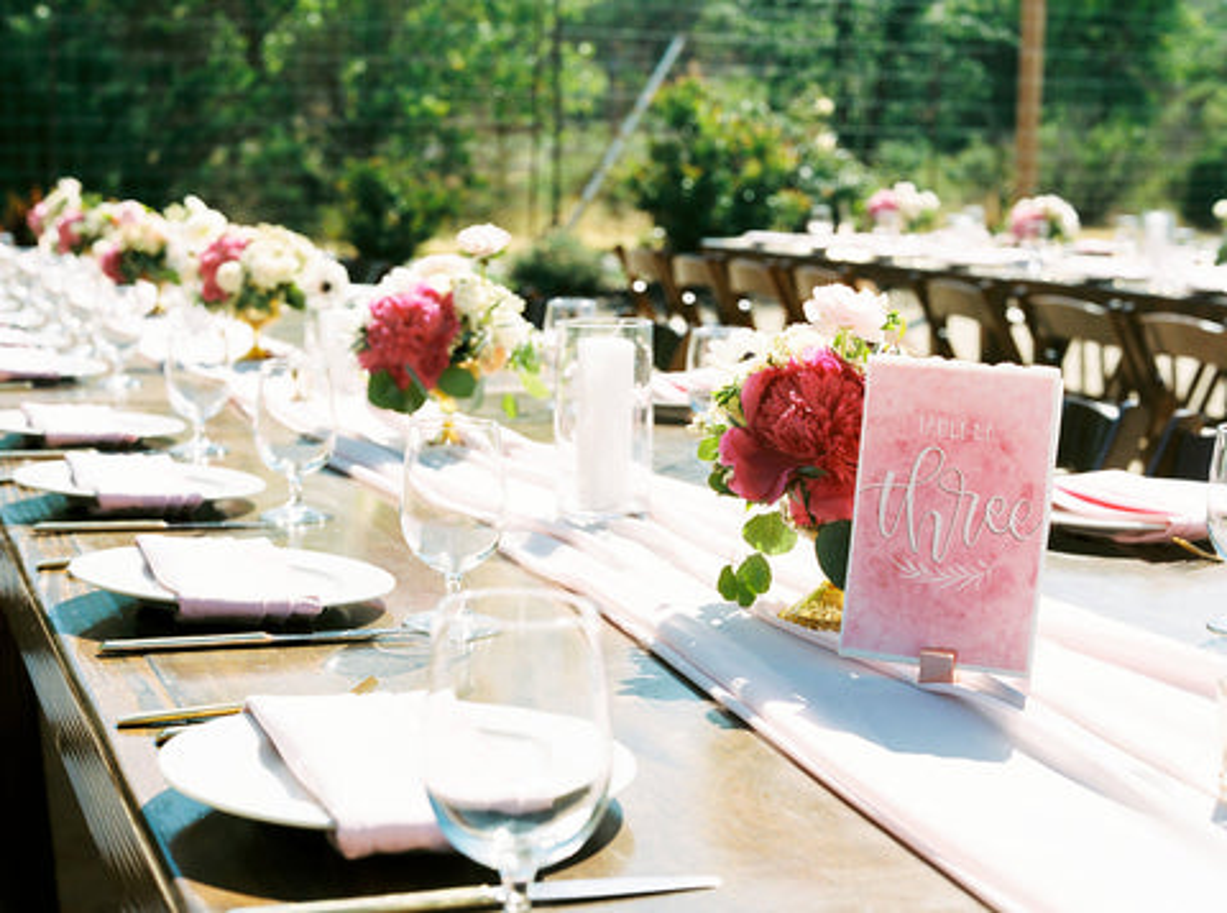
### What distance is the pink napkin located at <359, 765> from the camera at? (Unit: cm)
about 146.0 cm

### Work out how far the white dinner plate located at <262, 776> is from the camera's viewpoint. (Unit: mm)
about 1462 mm

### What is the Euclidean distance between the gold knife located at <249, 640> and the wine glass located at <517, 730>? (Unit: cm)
about 57.4 cm

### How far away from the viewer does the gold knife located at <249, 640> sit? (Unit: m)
about 1.797 m

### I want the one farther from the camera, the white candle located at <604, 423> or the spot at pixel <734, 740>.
the white candle located at <604, 423>

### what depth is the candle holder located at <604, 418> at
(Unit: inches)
about 88.6 in

